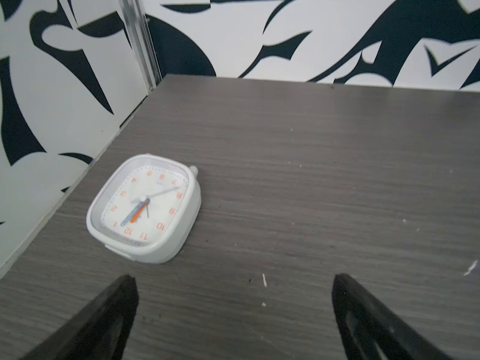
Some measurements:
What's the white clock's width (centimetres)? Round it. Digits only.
10

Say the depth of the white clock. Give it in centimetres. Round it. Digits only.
20

